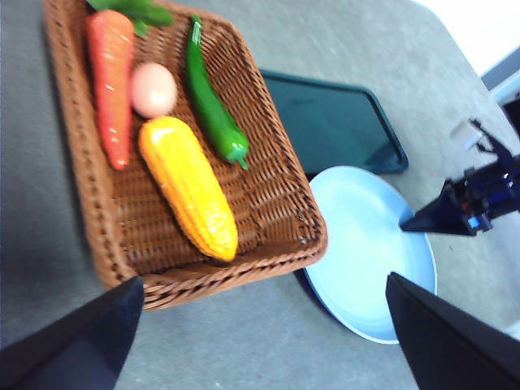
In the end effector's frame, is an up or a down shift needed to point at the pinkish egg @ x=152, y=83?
In gripper coordinates, pointing straight at the pinkish egg @ x=152, y=83 requires the gripper to move up.
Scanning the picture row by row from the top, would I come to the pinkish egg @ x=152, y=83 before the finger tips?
Yes.
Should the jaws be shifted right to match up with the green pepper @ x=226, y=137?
no
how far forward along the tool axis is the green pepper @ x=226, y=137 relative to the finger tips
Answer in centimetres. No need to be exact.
For the fingertips to be even with the green pepper @ x=226, y=137, the arm must advance 25 centimetres.
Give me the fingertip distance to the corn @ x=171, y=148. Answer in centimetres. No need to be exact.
From the end effector fingertips to the corn @ x=171, y=148 it is 21 centimetres.
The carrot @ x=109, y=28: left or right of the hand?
To reach the carrot @ x=109, y=28, the hand has to go left.
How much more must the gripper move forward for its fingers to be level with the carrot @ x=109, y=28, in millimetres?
Ignoring sideways offset, the carrot @ x=109, y=28 is ahead of the fingertips along the approach axis by 244 millimetres.
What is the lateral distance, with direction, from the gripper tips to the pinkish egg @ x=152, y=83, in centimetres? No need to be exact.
The TCP must translate sideways to align with the pinkish egg @ x=152, y=83, by 10 centimetres left.
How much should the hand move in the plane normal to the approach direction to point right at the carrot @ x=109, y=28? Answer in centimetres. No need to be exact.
To line the gripper up with the carrot @ x=109, y=28 in its own frame, it should move 14 centimetres left and 9 centimetres up.
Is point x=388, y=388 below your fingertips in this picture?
Yes.
